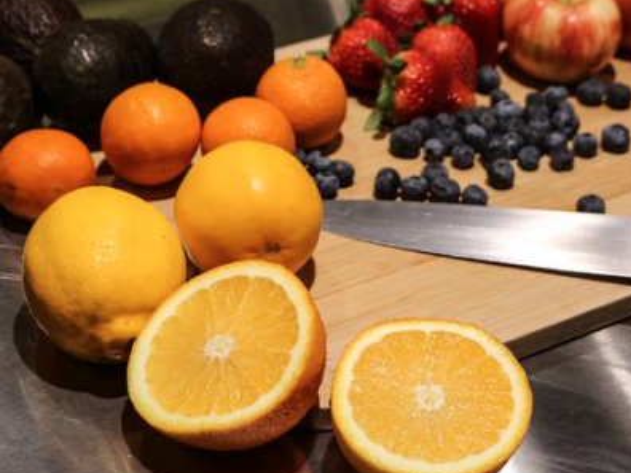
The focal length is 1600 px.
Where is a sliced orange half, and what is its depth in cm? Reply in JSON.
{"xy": [230, 357], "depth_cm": 66.7}
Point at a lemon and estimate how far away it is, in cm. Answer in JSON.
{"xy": [99, 271], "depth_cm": 68.5}
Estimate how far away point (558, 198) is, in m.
0.836
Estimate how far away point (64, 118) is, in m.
0.838
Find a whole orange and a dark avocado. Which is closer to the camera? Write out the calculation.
Whole orange: at (249, 207), depth ~ 72.1 cm
Dark avocado: at (91, 70), depth ~ 82.3 cm
Comparison: 72.1 < 82.3
Answer: whole orange
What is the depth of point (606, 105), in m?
0.913
